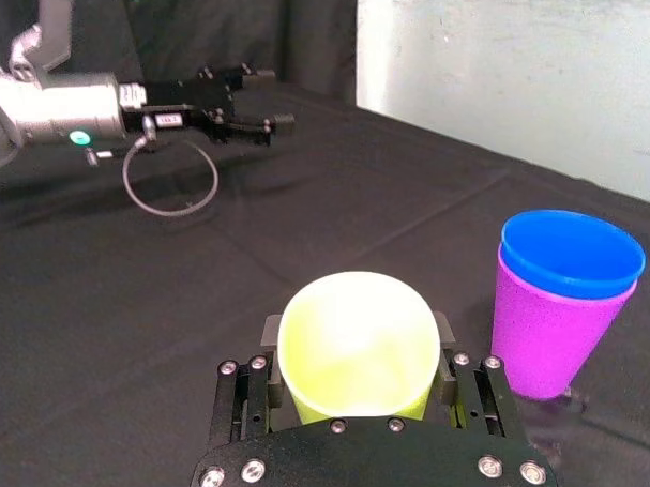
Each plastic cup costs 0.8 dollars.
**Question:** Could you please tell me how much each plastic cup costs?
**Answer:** 0.8 dollars

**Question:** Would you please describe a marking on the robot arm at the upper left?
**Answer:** There is a small round green sticker on its silver section.

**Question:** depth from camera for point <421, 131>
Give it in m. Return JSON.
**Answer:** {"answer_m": 0.605}

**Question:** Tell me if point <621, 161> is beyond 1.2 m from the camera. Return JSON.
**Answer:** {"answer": false}

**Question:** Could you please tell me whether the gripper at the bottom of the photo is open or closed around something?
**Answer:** The gripper is closed around a yellow cup.

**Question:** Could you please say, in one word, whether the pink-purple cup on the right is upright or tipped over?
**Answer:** Upright

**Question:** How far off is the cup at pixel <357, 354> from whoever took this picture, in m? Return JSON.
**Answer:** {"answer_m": 0.193}

